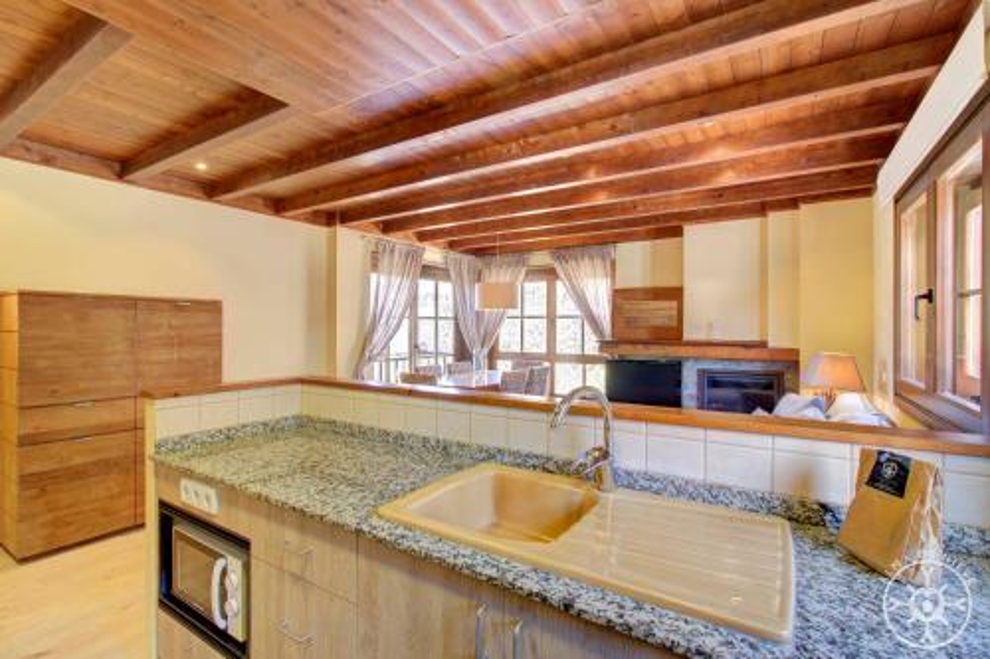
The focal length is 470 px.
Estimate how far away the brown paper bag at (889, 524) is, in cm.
93.6
